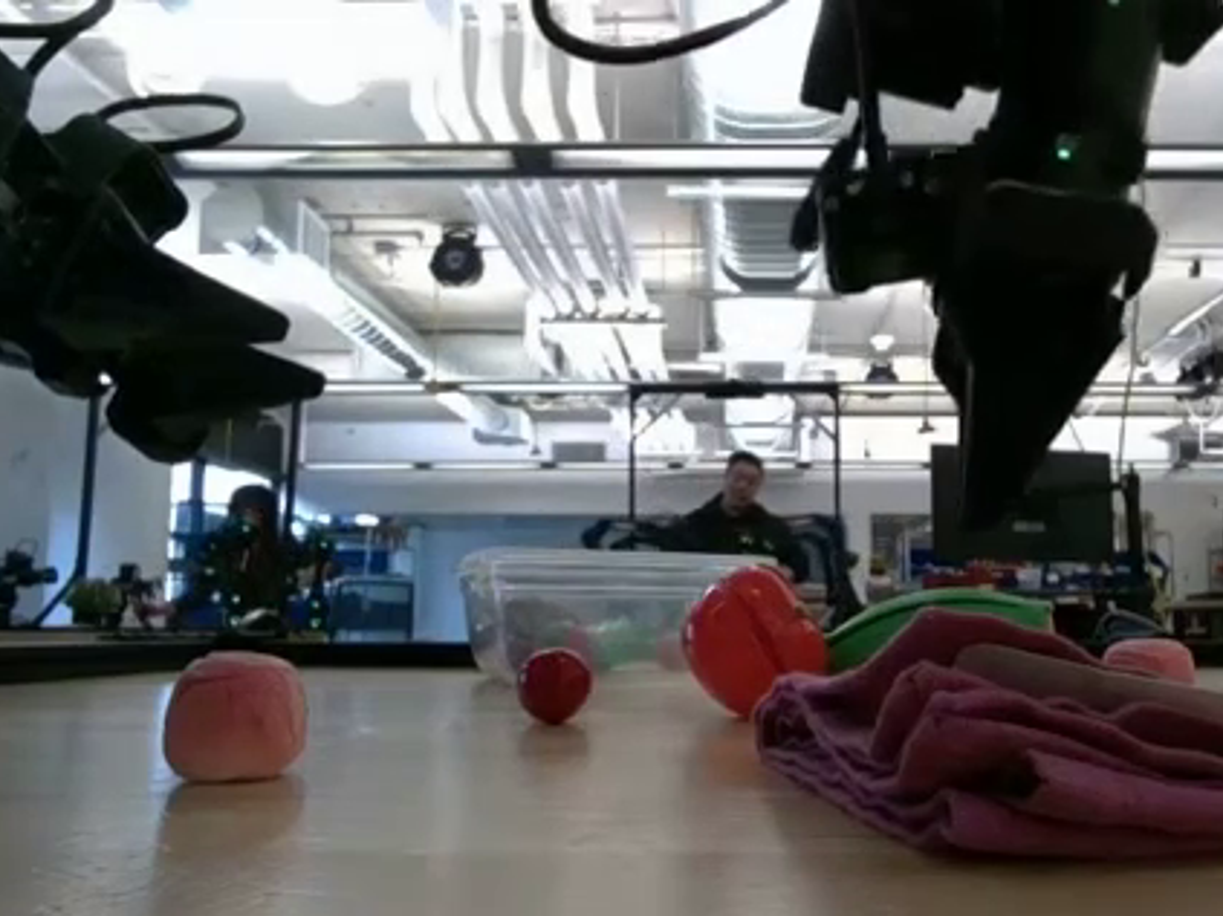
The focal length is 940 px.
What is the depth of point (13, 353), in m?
0.381
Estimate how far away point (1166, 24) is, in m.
0.357
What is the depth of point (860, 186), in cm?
33.2
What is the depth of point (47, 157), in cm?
33.8
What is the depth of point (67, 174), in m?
0.347
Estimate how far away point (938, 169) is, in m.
0.348
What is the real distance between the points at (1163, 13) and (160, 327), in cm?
39.4
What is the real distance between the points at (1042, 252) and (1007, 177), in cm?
2.4
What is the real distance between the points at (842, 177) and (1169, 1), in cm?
14.0
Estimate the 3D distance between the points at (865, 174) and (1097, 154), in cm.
8.3
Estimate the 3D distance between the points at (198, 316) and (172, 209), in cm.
10.7
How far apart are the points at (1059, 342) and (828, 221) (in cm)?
9.8
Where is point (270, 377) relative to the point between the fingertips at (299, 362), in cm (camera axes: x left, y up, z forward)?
2.3, -0.3, 2.1
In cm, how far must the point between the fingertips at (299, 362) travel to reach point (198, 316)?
4.4
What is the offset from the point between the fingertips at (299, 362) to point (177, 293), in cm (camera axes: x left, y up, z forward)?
3.0, 2.1, -3.6
